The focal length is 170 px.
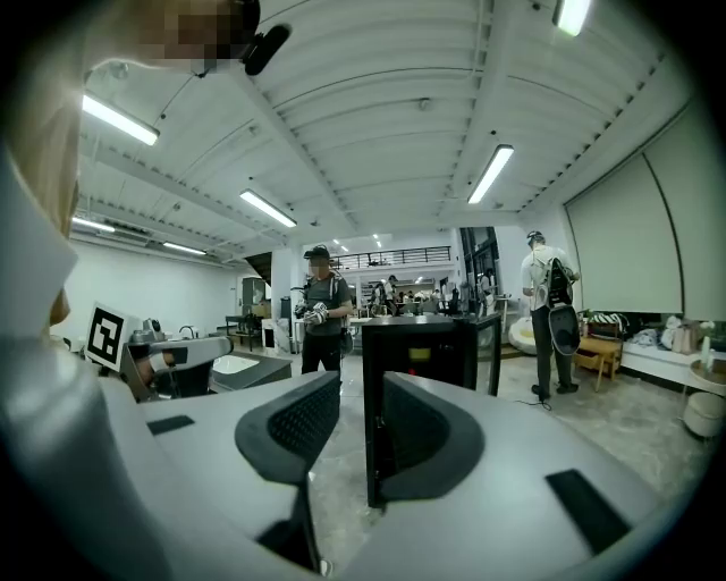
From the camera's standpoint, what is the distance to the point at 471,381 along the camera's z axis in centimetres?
49.2

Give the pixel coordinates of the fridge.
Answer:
(427, 364)
